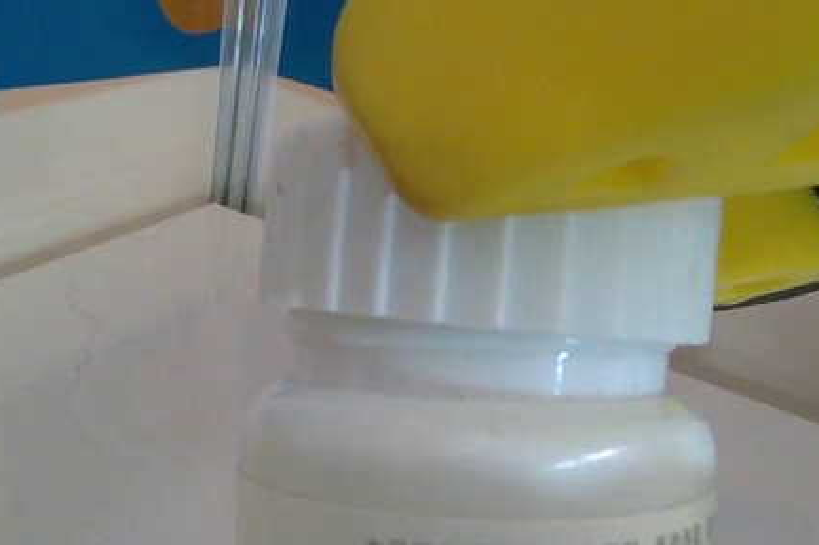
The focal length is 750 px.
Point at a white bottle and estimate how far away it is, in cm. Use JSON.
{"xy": [476, 483], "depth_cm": 5.1}
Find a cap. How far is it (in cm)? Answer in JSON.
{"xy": [599, 274], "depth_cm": 5.5}
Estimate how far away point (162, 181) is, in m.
0.69
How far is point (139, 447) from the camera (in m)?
0.40
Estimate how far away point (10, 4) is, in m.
0.48
